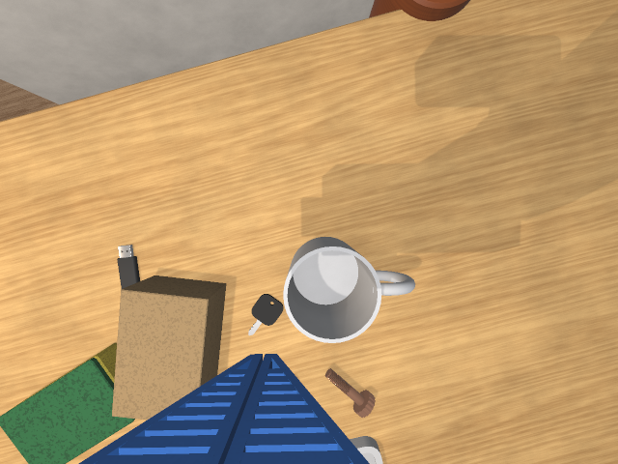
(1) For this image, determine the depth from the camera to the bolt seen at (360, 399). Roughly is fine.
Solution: About 0.28 meters.
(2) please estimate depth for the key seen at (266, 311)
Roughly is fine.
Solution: About 0.29 meters.
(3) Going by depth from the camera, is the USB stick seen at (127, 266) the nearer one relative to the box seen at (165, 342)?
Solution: No.
